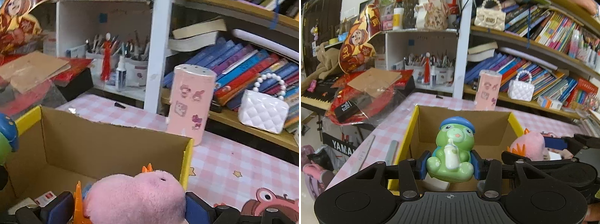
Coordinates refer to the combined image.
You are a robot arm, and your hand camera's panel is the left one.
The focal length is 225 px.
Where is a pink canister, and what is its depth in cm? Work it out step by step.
Position in the image: (190, 105)
Edge pixels: (169, 101), (210, 107)
Apparent size = sqrt((210 - 169)^2 + (107 - 101)^2) = 41 px
Physical size ≈ 8.4 cm
Depth = focal length * physical size / apparent size = 225 * 8.4 / 41 = 46.1 cm
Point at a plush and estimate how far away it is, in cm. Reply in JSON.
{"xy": [135, 207], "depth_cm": 11.5}
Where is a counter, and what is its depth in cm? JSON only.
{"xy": [254, 171], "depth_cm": 41.6}
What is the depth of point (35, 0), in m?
0.634
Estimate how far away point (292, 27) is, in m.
0.365
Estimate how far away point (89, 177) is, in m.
0.371
